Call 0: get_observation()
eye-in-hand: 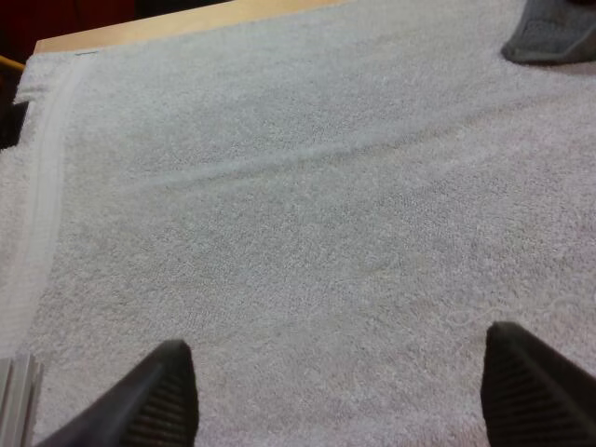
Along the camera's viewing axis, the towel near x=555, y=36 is 45.9 centimetres out.
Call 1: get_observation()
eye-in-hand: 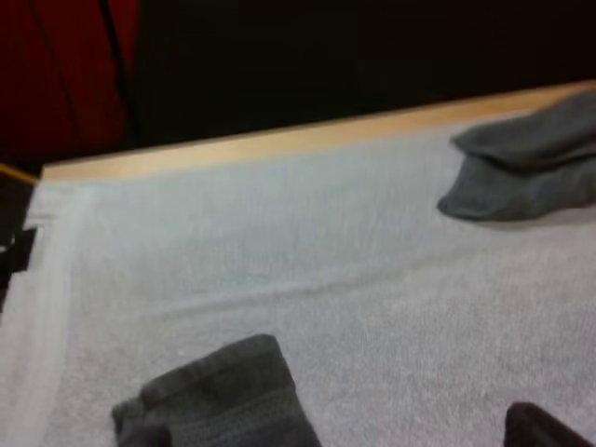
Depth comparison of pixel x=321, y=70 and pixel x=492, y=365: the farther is pixel x=321, y=70.
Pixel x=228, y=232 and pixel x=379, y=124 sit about 20.7 centimetres from each other.
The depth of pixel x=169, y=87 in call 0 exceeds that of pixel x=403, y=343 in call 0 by 17.3 centimetres.
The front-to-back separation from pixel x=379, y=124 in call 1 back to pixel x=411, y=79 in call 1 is 14.4 centimetres.
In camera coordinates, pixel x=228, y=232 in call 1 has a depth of 49.4 centimetres.
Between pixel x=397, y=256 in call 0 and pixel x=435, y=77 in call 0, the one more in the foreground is pixel x=397, y=256 in call 0.
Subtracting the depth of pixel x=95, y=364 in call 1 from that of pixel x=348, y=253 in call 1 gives 7.3 centimetres.
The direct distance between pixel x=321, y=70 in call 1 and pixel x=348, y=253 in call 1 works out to 34.6 centimetres.
